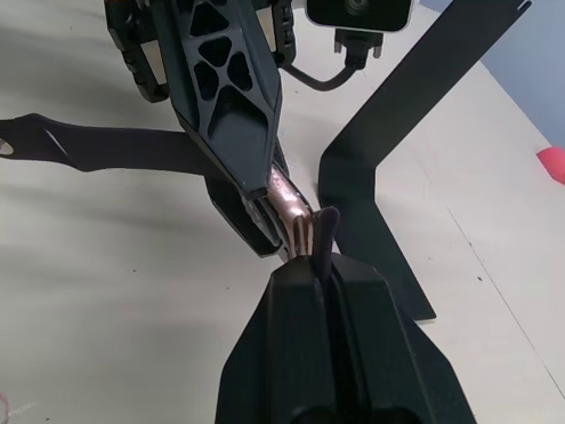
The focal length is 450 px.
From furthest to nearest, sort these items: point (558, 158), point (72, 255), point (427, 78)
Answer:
point (558, 158) > point (427, 78) > point (72, 255)

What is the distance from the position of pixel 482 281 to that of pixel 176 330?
246 millimetres

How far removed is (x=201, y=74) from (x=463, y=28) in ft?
0.559

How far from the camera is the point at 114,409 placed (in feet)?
0.498

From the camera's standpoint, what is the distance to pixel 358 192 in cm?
31.5

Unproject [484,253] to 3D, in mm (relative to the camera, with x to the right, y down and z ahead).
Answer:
(164, 34, 366)

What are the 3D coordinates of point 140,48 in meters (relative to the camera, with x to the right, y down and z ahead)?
(-0.046, -0.053, 0.144)

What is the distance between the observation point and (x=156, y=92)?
16.8 centimetres

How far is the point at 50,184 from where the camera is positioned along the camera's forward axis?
195 mm

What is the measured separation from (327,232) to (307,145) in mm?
249

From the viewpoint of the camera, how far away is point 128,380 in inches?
6.33

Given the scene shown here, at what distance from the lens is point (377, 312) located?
70 millimetres

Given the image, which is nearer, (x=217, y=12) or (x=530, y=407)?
(x=217, y=12)

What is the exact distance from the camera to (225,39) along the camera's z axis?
0.362ft

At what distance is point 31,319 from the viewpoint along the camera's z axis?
15.6 cm

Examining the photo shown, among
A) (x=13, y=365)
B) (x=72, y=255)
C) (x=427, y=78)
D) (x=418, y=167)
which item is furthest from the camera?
(x=418, y=167)

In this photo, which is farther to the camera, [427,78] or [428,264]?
[428,264]

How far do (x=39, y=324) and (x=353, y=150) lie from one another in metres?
0.213

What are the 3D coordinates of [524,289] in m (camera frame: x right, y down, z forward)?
(0.194, 0.063, 0.362)

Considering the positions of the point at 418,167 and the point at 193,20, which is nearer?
the point at 193,20

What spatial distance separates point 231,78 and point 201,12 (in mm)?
20

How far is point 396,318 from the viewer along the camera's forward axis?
70 millimetres

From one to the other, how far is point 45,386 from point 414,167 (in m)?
0.335
